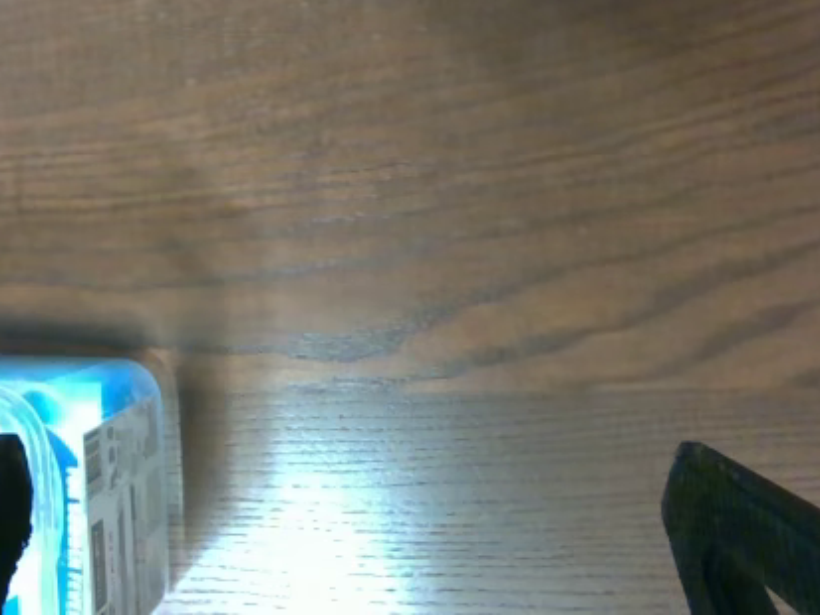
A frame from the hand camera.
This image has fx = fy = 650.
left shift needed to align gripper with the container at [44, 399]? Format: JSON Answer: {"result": true}
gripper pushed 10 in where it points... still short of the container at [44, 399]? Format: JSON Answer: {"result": false}
